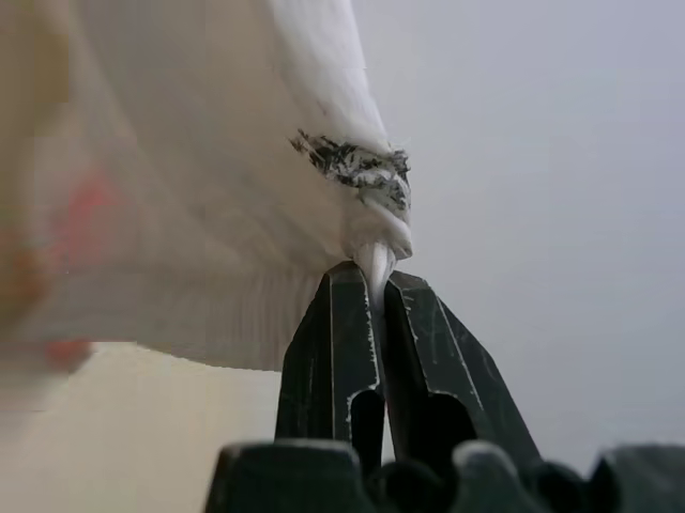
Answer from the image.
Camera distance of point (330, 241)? 9.2 cm
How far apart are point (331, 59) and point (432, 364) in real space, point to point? 5.9 cm
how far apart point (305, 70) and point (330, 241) 3.5 cm
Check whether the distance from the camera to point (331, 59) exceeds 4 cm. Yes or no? yes
